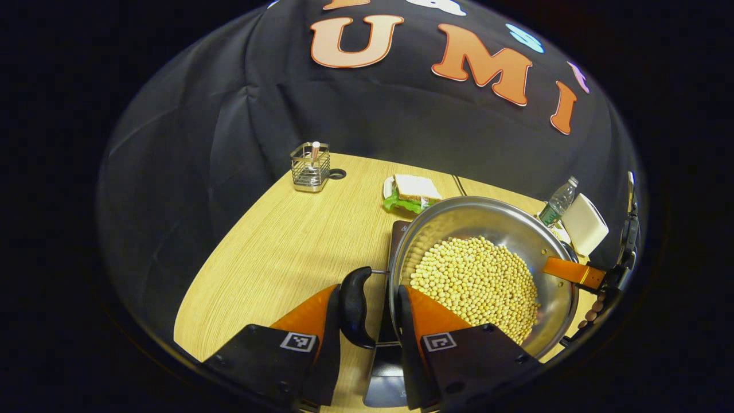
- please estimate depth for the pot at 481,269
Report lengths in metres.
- 0.198 metres
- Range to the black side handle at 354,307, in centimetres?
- 11.0 centimetres
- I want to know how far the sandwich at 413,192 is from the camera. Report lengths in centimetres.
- 41.1 centimetres
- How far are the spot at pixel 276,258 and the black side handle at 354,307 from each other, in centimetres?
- 21.4 centimetres
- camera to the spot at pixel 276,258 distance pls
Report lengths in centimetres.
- 26.9 centimetres
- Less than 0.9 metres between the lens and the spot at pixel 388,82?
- Yep
